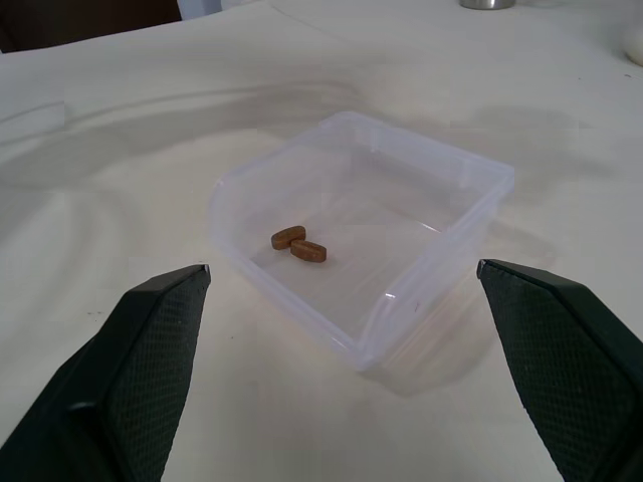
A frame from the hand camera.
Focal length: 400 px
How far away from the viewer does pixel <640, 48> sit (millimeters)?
About 360 millimeters

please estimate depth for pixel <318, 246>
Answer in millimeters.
About 213 millimeters

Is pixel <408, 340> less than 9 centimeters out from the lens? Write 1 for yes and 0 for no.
0

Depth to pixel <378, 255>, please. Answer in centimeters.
About 21.6 centimeters

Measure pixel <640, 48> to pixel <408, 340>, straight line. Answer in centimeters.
About 38.6 centimeters

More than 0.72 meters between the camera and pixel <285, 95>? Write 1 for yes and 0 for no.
0

